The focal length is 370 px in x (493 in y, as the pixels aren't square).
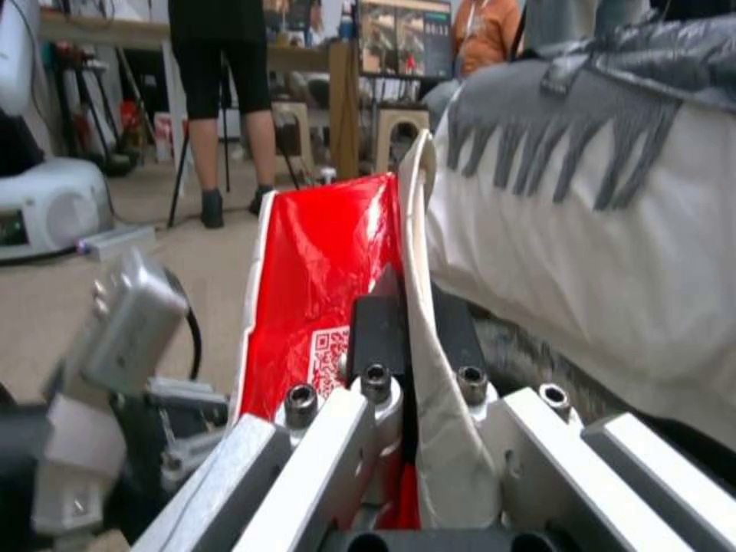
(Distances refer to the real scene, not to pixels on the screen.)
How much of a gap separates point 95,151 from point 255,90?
170.2cm

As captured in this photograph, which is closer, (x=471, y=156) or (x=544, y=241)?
(x=544, y=241)

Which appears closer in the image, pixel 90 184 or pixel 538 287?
pixel 538 287

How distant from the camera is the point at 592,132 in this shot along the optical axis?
474mm

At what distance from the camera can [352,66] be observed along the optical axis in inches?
91.23

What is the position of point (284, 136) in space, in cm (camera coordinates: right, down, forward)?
(-57.1, -70.7, 251.0)

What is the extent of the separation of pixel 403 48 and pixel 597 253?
6.009ft

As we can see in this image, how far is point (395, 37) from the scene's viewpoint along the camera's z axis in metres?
2.022

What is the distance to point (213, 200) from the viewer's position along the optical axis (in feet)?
5.656

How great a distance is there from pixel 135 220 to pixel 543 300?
6.021 ft

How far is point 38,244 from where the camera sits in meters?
1.334

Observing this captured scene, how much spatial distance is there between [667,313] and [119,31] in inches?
99.00

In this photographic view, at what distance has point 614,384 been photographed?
474mm

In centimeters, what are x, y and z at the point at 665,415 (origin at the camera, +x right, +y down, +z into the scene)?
(33.2, 11.7, 42.0)

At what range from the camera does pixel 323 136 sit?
10.569 feet

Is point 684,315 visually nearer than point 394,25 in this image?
Yes

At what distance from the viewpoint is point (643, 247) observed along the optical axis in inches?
16.27

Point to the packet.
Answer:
(323, 254)
